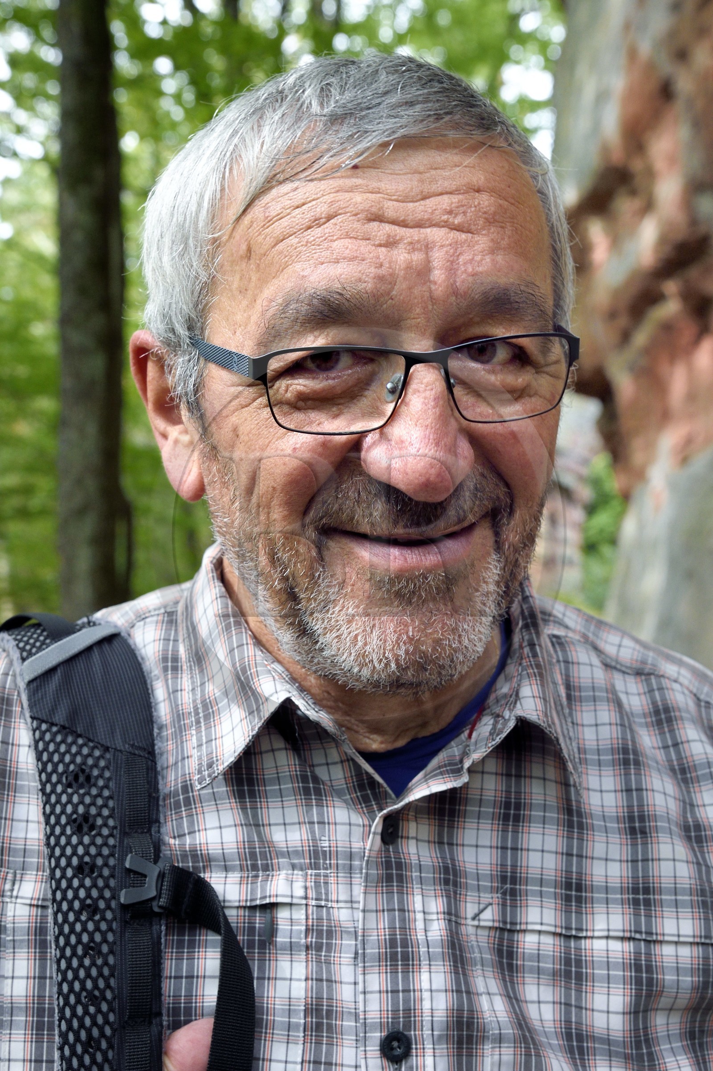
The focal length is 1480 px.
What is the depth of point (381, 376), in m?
0.608
